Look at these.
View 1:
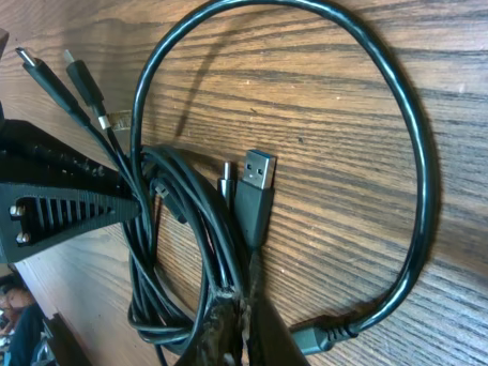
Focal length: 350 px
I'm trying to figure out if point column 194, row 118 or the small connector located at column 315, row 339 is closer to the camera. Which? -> It looks like the small connector located at column 315, row 339 is nearer.
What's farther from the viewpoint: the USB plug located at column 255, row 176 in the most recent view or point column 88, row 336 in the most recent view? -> Point column 88, row 336 in the most recent view is the more distant one.
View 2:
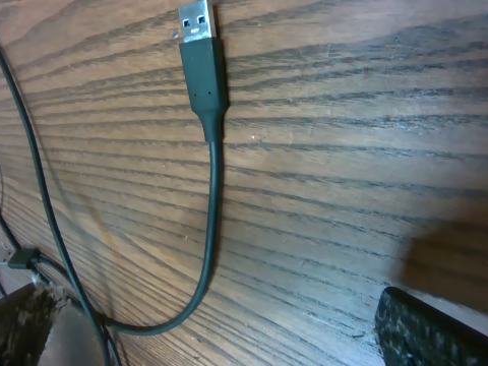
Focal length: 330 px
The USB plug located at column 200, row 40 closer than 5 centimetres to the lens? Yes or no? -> no
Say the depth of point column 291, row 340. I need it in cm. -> Looks like 13.4 centimetres.
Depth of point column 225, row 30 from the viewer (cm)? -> Close to 11.8 centimetres.
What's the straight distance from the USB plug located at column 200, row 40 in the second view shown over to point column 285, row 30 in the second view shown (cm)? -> About 2.9 centimetres apart.
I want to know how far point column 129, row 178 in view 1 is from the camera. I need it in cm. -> 19.1 centimetres from the camera.
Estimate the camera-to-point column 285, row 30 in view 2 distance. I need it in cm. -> 10.7 centimetres or so.
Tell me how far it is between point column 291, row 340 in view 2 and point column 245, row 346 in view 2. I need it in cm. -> My estimate is 2.5 centimetres.
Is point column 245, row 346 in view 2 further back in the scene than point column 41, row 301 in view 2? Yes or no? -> yes
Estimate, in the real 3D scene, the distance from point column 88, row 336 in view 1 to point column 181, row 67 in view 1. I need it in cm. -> ~35.7 centimetres
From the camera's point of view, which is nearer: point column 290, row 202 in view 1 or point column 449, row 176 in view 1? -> Point column 449, row 176 in view 1 is nearer.
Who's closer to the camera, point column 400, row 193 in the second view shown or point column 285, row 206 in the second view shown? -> Closer: point column 400, row 193 in the second view shown
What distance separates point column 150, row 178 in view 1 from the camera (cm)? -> 18.7 centimetres.
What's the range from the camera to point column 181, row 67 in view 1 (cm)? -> 16.6 centimetres, roughly.
